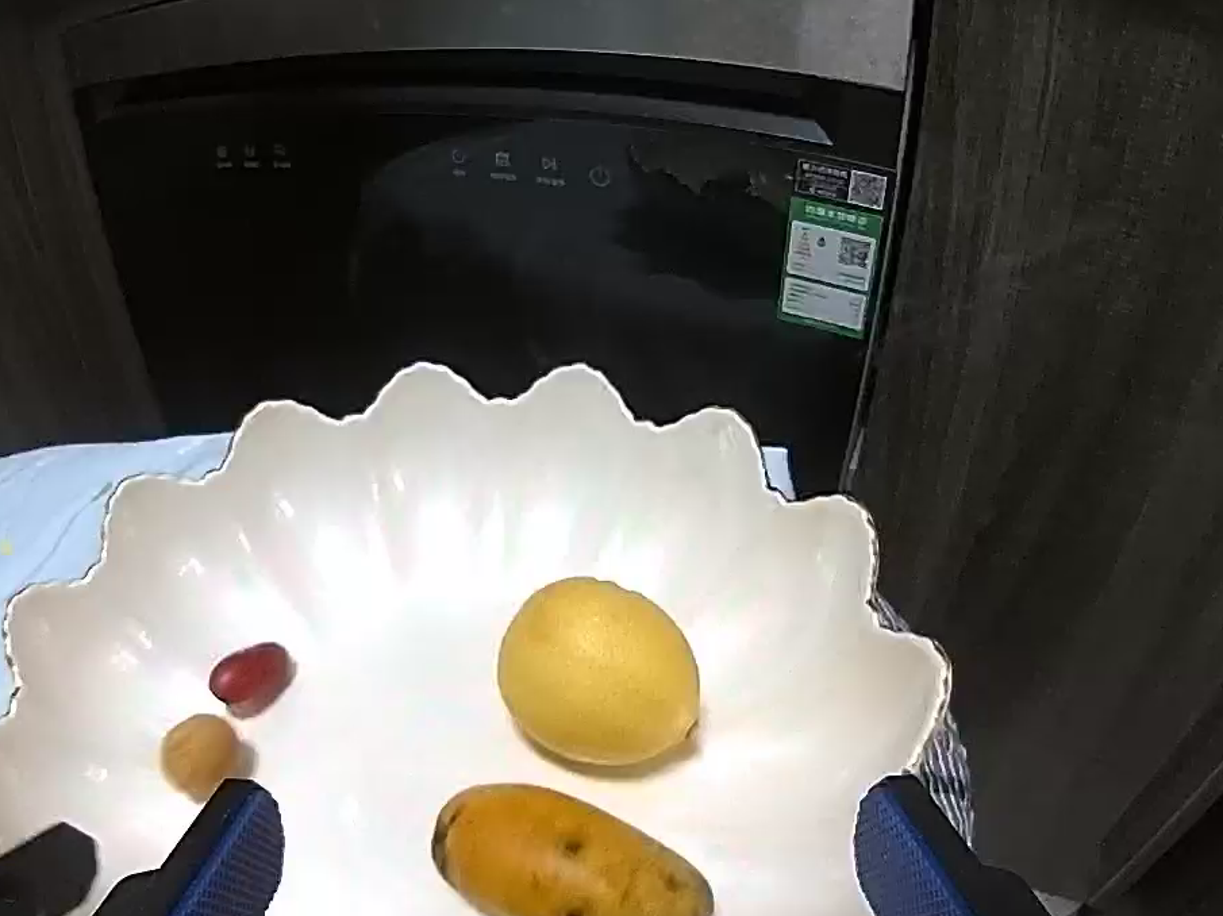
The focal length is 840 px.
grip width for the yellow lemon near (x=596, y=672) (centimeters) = 6
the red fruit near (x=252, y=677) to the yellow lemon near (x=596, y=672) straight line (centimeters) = 12
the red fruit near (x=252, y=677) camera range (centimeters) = 27
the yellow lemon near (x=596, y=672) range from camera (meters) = 0.23
